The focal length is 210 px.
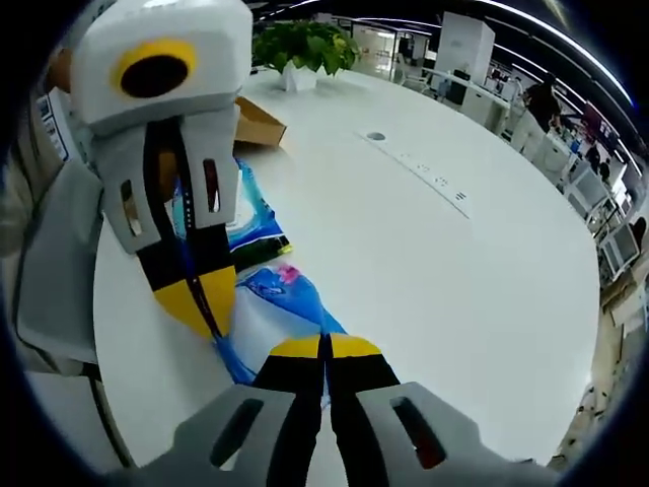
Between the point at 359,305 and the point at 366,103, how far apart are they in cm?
59.0

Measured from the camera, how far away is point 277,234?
0.629 feet

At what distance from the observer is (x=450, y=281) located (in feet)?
0.69

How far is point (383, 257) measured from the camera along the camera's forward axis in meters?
0.23

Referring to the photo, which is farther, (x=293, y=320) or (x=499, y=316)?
(x=499, y=316)

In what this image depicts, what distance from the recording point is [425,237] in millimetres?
247

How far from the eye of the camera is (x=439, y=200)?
0.950 feet

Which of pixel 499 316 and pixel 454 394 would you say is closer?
pixel 454 394

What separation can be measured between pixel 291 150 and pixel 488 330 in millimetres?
402

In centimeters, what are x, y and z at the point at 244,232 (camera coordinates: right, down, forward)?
(-7.6, -0.6, 19.3)

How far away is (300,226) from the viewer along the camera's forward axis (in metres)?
0.25

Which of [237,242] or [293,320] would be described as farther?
[237,242]

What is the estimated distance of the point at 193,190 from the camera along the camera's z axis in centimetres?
8.9

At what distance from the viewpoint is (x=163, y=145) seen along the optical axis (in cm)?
8.1

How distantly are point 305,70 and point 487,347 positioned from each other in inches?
33.03

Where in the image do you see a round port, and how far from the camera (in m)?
(376, 135), 0.404 m

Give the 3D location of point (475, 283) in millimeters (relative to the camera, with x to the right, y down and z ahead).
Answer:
(180, 53, 208)

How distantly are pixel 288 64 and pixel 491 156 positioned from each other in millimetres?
682
